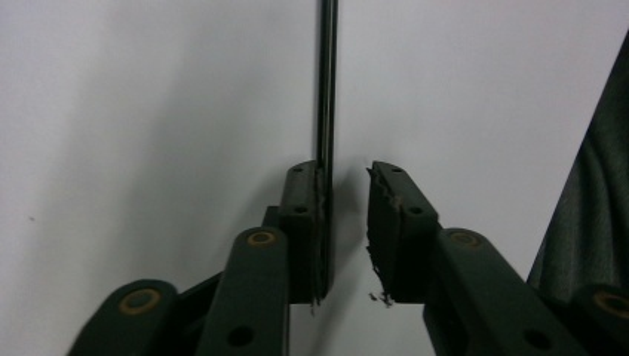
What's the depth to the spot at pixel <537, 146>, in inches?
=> ~4.5 in
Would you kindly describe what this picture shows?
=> A dark two-fingered gripper is open around a thin, shiny black rod against a plain white surface, with some dark grey fabric at the right edge.
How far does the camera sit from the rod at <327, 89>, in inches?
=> ~4.3 in
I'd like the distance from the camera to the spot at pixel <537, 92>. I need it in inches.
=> ~4.5 in
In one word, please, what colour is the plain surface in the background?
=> White
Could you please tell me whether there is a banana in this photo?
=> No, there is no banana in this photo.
